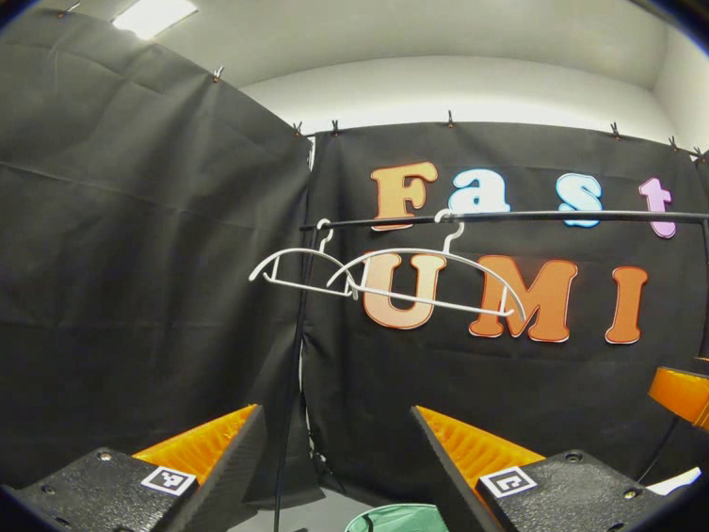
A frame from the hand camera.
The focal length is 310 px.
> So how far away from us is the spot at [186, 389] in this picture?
47.1 centimetres
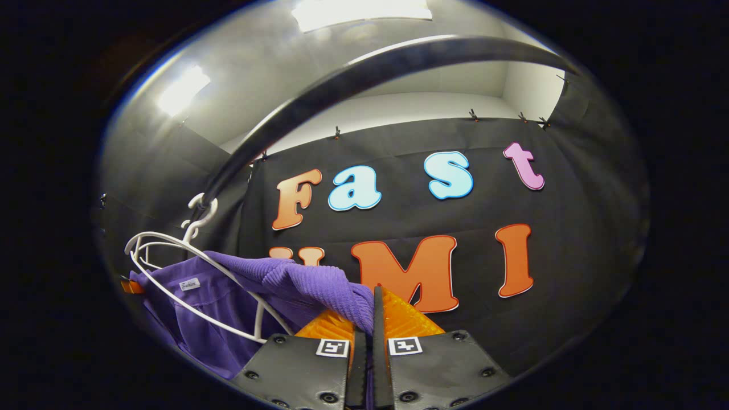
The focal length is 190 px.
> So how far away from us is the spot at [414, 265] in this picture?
59.4 centimetres
